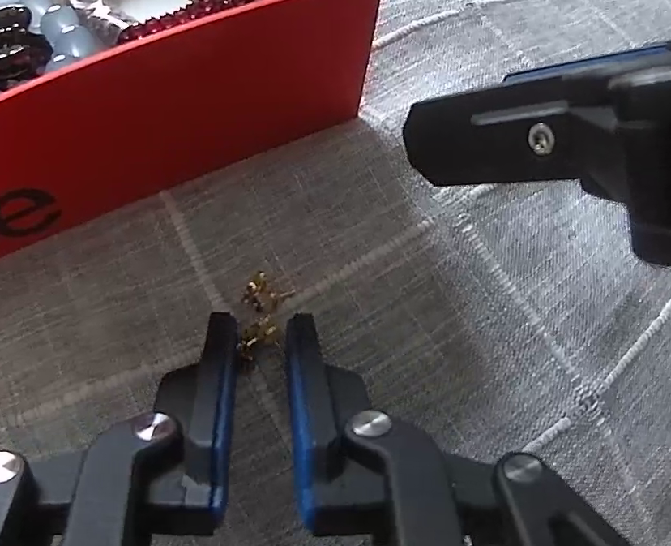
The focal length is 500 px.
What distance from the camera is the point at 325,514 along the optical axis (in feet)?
0.24

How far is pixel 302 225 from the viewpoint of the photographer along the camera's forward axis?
139mm

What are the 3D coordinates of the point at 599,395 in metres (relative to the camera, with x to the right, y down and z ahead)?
(0.076, 0.037, 0.126)

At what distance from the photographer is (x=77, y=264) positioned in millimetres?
126

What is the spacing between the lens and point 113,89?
9.6cm

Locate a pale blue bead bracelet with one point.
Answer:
(53, 28)

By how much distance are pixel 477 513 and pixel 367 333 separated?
65mm

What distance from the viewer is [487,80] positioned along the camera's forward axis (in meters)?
0.17

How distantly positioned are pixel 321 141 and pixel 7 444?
0.13 meters

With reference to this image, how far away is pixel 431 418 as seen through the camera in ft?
0.41

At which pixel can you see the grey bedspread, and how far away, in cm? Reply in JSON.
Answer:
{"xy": [523, 345], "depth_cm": 13.2}

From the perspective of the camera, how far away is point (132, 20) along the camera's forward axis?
0.11m

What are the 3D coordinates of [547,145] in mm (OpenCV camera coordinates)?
(35, -19, 74)

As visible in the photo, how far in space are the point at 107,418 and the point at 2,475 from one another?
5.3cm

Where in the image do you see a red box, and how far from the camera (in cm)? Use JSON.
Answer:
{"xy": [118, 134], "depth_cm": 10.9}

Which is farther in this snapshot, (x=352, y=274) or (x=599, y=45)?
(x=599, y=45)

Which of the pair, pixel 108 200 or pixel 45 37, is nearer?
pixel 45 37

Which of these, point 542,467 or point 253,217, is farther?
point 253,217

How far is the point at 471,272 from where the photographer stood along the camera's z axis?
0.456 feet

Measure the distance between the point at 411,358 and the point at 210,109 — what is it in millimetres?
83
